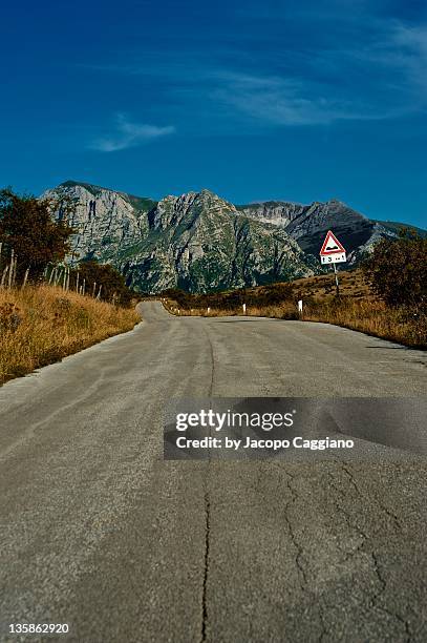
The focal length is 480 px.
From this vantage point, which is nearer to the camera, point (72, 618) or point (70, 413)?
point (72, 618)

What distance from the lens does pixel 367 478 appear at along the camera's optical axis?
114 inches

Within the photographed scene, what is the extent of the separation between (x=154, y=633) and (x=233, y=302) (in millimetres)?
51293

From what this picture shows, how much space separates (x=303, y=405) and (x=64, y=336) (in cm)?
851

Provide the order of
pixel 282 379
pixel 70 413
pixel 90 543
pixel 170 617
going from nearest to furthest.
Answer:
pixel 170 617 < pixel 90 543 < pixel 70 413 < pixel 282 379

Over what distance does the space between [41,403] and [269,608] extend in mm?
4205

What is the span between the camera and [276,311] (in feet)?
81.9

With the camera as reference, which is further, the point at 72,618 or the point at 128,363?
the point at 128,363

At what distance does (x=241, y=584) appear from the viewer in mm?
1913

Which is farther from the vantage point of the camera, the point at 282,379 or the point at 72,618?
the point at 282,379

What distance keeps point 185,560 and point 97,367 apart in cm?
635

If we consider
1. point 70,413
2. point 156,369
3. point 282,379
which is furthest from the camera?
point 156,369

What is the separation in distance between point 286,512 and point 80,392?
399 centimetres

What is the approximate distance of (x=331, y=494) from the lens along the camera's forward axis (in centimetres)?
271

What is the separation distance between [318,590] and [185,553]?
62 cm

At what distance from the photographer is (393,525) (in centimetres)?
234

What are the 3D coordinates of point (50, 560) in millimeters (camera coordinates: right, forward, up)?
(-732, 2156, -1074)

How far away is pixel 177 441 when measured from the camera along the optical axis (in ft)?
12.3

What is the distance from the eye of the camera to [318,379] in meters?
5.85

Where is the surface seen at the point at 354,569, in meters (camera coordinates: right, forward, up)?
(0.58, 1.99, -1.03)

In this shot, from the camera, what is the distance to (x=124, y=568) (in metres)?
2.06

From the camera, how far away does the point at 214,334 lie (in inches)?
545

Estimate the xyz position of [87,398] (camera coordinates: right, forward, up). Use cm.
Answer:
(-145, 554, -89)
